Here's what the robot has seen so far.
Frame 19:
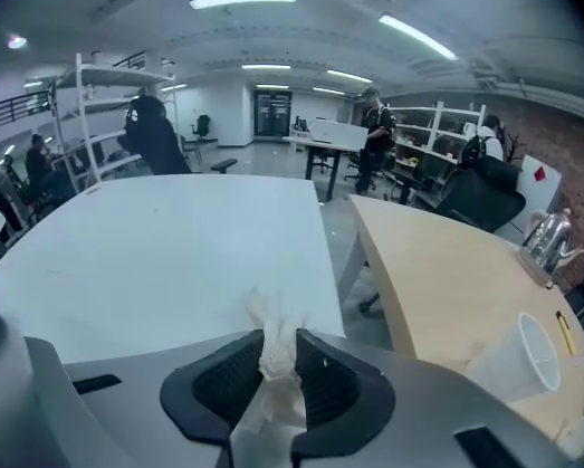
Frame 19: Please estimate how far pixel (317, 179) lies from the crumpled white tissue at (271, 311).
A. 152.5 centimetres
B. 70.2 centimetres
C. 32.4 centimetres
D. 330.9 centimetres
D
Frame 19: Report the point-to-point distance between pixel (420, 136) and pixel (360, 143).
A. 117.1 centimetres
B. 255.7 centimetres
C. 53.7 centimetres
B
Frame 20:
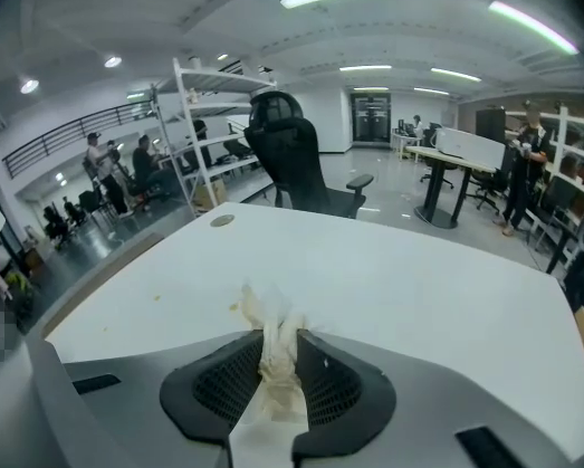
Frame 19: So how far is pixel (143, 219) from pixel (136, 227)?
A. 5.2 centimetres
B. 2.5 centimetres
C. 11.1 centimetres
B
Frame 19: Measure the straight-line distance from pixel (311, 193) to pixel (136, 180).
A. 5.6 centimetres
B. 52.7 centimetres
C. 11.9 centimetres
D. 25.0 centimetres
B
